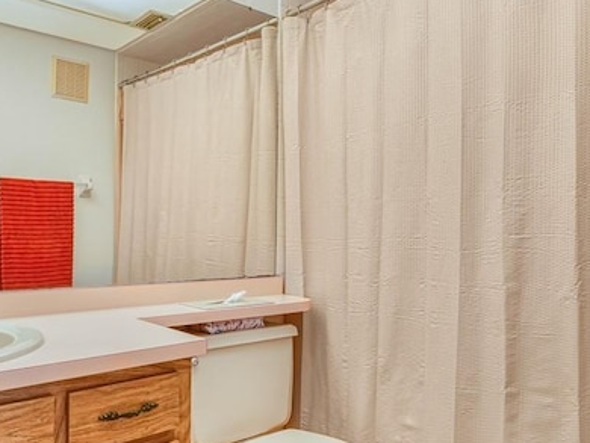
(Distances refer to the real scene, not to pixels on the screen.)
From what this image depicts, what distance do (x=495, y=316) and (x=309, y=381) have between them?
0.76m

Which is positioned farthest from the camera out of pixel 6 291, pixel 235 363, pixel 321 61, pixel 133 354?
pixel 321 61

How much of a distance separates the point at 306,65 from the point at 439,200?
0.78m

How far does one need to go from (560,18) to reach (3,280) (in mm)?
1639

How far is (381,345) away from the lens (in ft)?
5.60

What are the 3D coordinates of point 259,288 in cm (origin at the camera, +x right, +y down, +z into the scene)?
(-15, 26, 196)

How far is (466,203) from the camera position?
1526 mm

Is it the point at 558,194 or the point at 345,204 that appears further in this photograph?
the point at 345,204

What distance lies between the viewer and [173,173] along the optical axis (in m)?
1.87

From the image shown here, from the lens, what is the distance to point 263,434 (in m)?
1.72

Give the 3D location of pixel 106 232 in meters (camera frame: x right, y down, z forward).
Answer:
(-0.63, 0.04, 1.60)

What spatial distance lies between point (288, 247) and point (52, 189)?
35.4 inches

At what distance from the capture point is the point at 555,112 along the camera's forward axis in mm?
1382

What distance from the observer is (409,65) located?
168cm

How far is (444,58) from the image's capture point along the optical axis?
5.22ft

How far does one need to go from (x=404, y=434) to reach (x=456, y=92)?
1073 millimetres

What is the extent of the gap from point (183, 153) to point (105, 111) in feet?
1.19

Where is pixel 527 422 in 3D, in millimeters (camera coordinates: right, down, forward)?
(604, 534, 1389)

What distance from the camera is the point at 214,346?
1.57 metres

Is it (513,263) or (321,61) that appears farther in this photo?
(321,61)

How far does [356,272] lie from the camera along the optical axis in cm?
179

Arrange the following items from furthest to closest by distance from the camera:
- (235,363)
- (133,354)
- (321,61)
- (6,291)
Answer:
1. (321,61)
2. (235,363)
3. (6,291)
4. (133,354)

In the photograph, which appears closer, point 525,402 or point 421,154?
point 525,402
